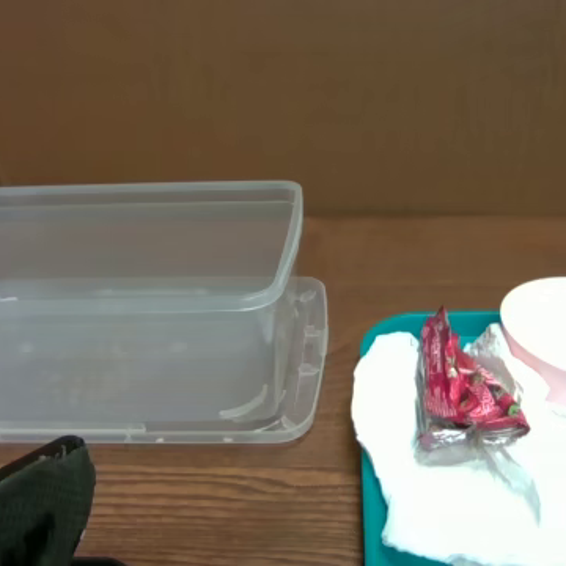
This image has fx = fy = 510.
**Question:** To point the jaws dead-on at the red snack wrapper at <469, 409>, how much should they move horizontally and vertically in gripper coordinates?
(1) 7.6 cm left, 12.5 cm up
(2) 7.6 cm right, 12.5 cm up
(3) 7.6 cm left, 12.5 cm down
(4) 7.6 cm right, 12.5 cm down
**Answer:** 4

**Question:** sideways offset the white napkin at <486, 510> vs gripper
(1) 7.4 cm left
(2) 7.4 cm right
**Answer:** 2

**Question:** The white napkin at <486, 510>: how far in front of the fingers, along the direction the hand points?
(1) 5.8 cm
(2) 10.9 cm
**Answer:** 2

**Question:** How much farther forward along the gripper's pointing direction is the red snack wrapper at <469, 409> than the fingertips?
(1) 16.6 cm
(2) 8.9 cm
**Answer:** 1

